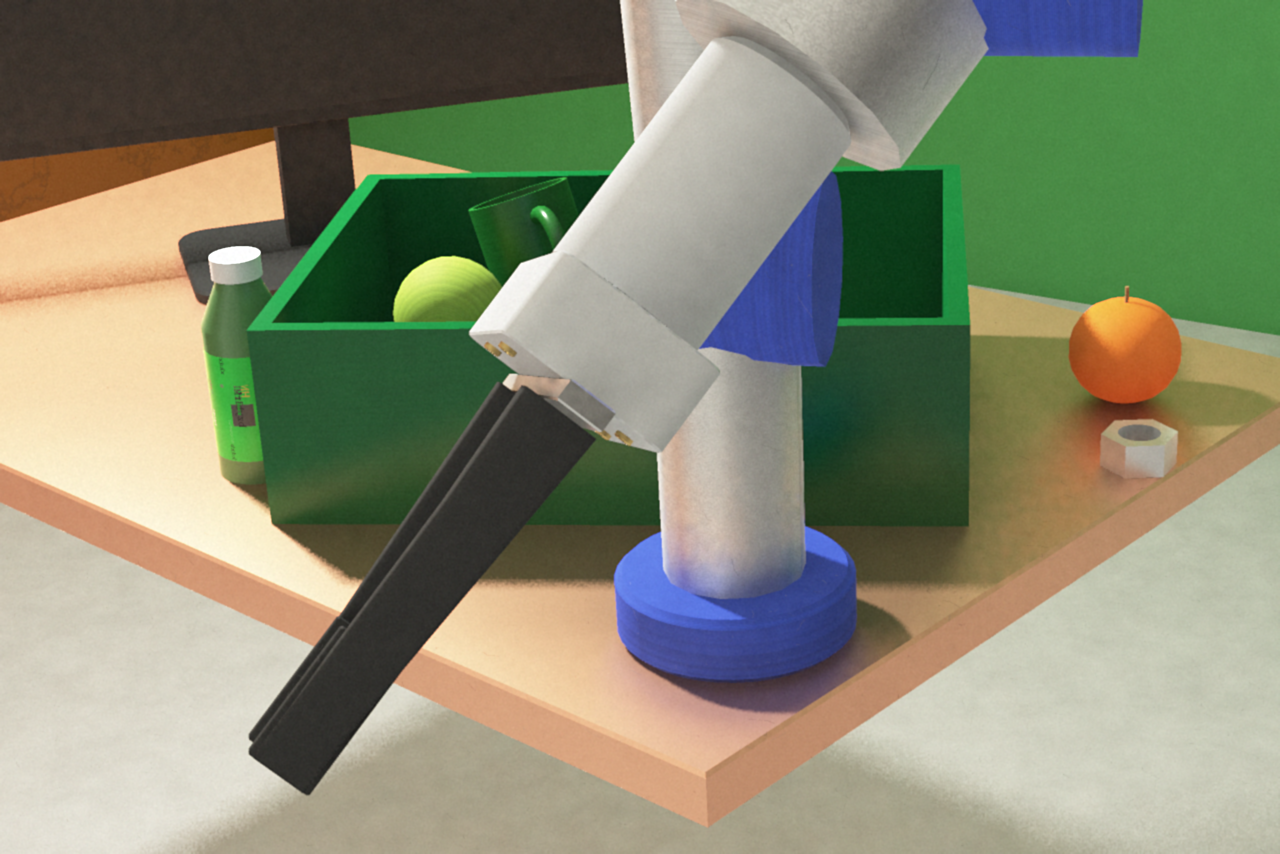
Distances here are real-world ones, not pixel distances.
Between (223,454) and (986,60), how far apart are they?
8.871 feet

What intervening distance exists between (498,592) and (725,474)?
0.595 feet

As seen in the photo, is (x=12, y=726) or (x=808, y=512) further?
(x=12, y=726)

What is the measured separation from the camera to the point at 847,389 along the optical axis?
1.208 m

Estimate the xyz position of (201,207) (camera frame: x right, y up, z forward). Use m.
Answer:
(-0.371, 0.186, 1.870)

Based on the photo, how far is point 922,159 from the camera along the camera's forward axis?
396.1 cm

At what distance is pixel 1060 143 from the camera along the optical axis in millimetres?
3796

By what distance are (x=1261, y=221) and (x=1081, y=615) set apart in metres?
1.093

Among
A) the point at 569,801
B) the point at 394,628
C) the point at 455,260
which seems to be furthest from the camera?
the point at 569,801

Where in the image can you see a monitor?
(280, 84)

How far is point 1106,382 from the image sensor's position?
4.449 feet

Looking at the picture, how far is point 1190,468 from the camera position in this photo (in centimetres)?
129.9

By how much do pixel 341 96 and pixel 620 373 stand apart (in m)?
1.209

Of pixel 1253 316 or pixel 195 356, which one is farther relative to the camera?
pixel 1253 316

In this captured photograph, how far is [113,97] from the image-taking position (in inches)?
64.36

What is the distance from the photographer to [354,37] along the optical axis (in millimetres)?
1670

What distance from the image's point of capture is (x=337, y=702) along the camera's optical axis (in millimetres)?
539

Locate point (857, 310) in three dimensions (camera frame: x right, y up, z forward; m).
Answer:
(0.147, 0.079, 1.496)
